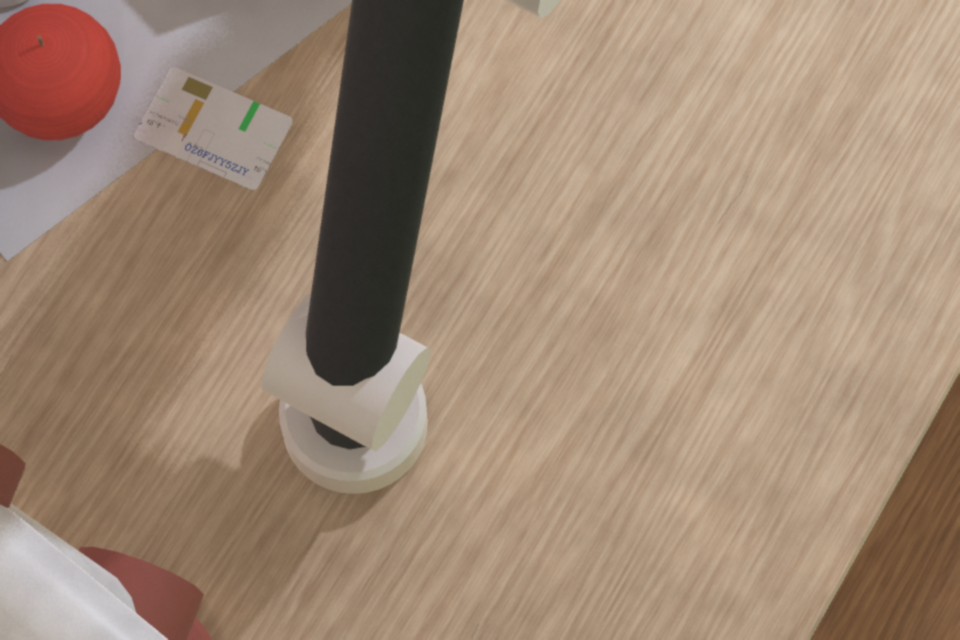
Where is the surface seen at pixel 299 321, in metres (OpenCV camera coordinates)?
(-0.100, 0.001, 1.490)

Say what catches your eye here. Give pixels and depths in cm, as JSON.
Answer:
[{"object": "card", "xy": [213, 128], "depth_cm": 167.7}]

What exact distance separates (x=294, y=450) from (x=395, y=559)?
88mm

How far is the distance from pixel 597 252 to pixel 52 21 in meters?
0.358

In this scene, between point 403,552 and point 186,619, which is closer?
point 186,619

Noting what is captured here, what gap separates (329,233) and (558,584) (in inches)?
12.13

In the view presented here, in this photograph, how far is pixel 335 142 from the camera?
132.8cm

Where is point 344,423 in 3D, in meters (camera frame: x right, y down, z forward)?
(-0.075, 0.057, 1.491)

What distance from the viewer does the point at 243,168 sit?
1668mm

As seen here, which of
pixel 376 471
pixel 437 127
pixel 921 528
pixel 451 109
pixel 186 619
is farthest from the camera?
pixel 921 528

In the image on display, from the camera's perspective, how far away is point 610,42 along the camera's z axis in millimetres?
1698

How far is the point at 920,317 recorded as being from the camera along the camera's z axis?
1.635 meters

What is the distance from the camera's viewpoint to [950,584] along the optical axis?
8.118ft

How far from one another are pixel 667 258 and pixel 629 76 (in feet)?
0.407

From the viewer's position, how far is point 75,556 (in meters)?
1.370

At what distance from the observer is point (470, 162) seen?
1671 millimetres

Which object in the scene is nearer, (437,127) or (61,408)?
(437,127)

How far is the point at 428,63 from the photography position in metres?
1.250
